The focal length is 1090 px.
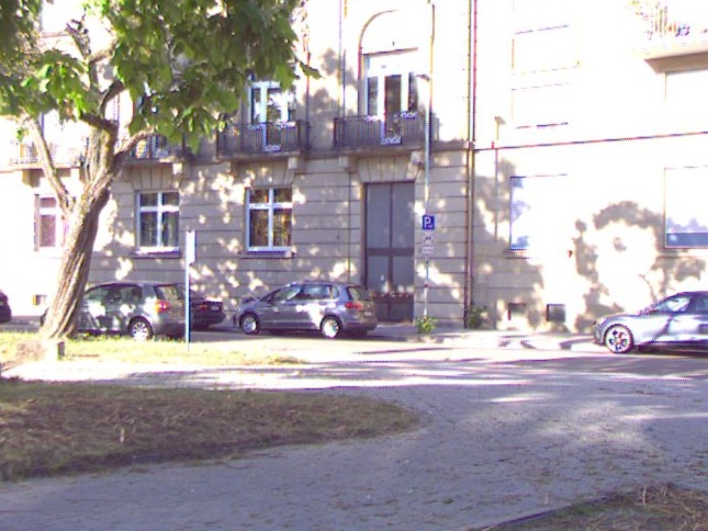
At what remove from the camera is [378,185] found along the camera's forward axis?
35598mm

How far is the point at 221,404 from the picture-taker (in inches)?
387

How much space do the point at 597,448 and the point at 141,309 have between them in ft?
60.8

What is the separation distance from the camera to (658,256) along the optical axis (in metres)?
31.7

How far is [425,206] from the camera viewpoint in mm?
34627

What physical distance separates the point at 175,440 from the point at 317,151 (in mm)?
28416

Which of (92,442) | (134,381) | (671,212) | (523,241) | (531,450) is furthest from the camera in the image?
(523,241)

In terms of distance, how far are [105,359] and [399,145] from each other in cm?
2016

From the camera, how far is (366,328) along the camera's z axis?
104 feet

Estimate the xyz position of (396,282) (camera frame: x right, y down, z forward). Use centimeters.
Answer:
(127, 54, 3535)

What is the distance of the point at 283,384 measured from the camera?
12.7m

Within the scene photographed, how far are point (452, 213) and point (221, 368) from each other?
783 inches

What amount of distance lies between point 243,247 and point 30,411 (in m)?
29.1

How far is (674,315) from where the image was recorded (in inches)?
990

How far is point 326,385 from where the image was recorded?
1300cm

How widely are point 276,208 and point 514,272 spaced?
902 cm

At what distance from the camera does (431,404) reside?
456 inches

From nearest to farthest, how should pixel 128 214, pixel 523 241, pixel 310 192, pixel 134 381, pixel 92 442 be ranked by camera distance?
pixel 92 442 → pixel 134 381 → pixel 523 241 → pixel 310 192 → pixel 128 214

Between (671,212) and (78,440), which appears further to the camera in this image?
(671,212)

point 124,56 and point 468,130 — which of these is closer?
point 124,56

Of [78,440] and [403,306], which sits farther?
[403,306]

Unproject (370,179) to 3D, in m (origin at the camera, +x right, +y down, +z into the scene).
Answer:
(0.45, -2.70, 35.76)

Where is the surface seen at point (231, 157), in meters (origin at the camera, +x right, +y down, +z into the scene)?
(-4.26, -3.55, 37.13)
